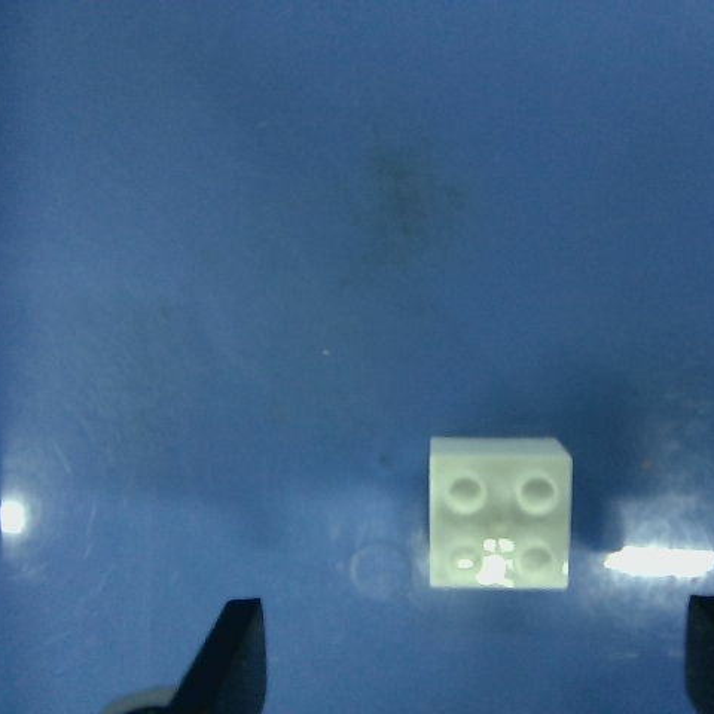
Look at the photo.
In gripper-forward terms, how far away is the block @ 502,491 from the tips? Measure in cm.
0.8
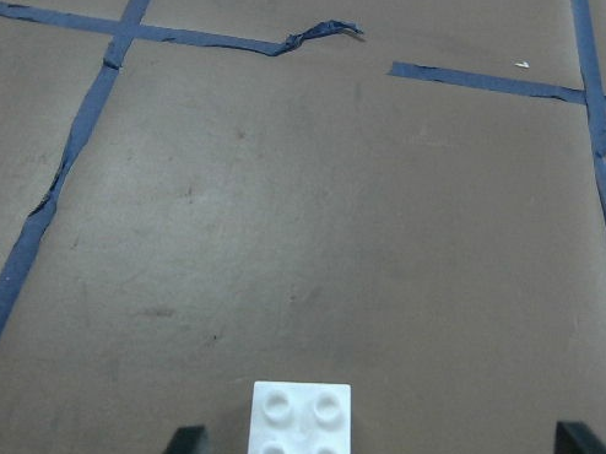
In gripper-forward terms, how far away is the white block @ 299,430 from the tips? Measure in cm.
1.8
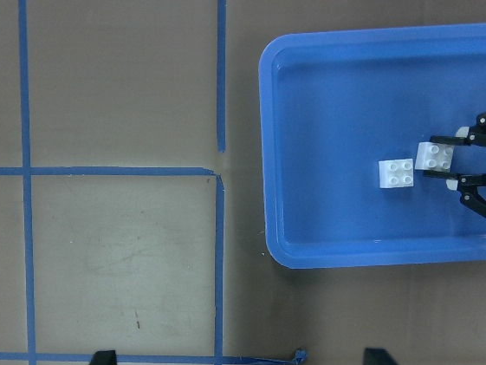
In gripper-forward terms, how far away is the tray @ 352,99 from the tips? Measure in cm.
33.7
